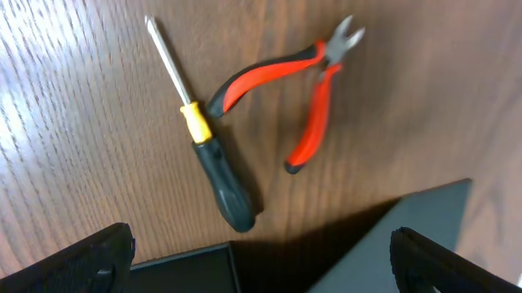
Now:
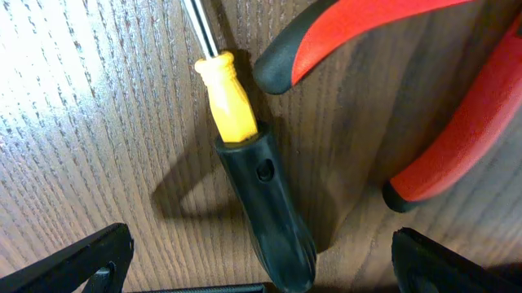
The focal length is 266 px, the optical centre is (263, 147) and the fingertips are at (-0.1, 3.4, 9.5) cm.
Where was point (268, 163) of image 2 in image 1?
[218, 151]
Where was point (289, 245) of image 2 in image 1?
[234, 194]
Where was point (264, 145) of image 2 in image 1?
[215, 141]
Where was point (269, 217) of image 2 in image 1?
[221, 180]
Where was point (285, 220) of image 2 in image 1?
[231, 183]
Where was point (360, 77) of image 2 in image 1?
[258, 107]
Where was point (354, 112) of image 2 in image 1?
[258, 124]
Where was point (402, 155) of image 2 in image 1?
[290, 144]
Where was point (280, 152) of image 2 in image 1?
[226, 149]
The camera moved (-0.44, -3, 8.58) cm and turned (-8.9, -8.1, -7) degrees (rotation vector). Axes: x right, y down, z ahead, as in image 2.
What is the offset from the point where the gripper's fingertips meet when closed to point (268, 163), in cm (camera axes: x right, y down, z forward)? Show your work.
Same point in image 1: (218, 151)
Lens distortion: small
With the camera's turn undone = (218, 151) rotated by (8.9, 8.1, 7) degrees = (258, 106)
Disparity in y = 106 − 163 = -57 px
Pixels from centre = 106 − 147 = -41 px
Depth = (focal length × move down − pixels from centre × move ahead) ÷ disparity = (266 × (-3) − (-41) × 8.58) ÷ (-57) = (-798 − (-351.78)) ÷ (-57) = -446.22 ÷ (-57) = 7.8 cm
Right of the camera = (x − centre x) × depth ÷ focal length = (268 − 263) × 7.8 ÷ 266 = 0.1 cm
Down from the camera = (y − centre y) × depth ÷ focal length = (163 − 147) × 7.8 ÷ 266 = 0.5 cm
From the fingertips = (right, down, depth) − fingertips = (0.1, 0.5, 7.8) − (-0.1, 3.4, 9.5) = (0.2, -2.9, -1.7) cm
Would closing now pinch that exact spot? no
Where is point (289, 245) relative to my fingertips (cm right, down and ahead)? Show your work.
Same point in image 1: (234, 194)
Lens distortion: small
With the camera's turn undone = (234, 194) rotated by (8.9, 8.1, 7) degrees = (269, 151)
Disparity in y = 151 − 245 = -94 px
Pixels from centre = 151 − 147 = 4 px
Depth = (focal length × move down − pixels from centre × move ahead) ÷ disparity = (266 × (-3) − 4 × 8.58) ÷ (-94) = (-798 − 34.32) ÷ (-94) = -832.32 ÷ (-94) = 8.9 cm
Right of the camera = (x − centre x) × depth ÷ focal length = (289 − 263) × 8.9 ÷ 266 = 0.9 cm
Down from the camera = (y − centre y) × depth ÷ focal length = (245 − 147) × 8.9 ÷ 266 = 3.3 cm
From the fingertips = (right, down, depth) − fingertips = (0.9, 3.3, 8.9) − (-0.1, 3.4, 9.5) = (1.0, -0.1, -0.6) cm
Would closing now pinch that exact spot? yes
